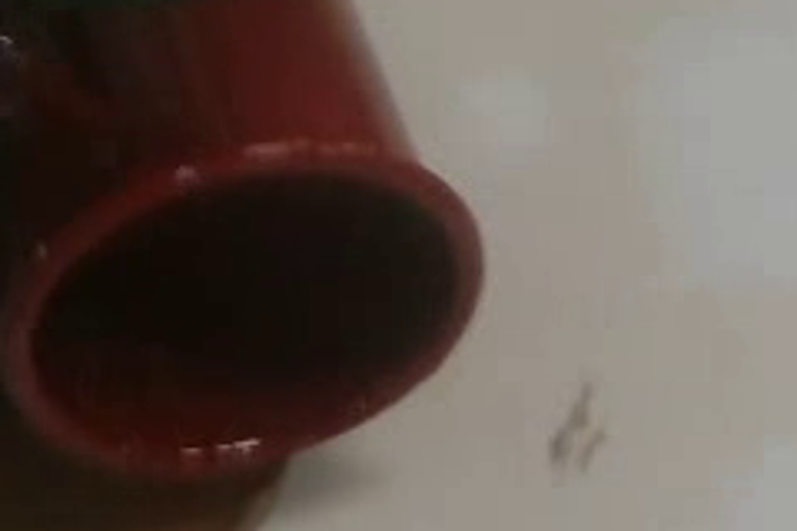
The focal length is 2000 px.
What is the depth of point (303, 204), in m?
0.471
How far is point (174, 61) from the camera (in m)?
0.389
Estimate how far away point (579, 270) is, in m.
0.531
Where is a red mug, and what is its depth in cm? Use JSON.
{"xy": [240, 260], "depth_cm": 47.7}
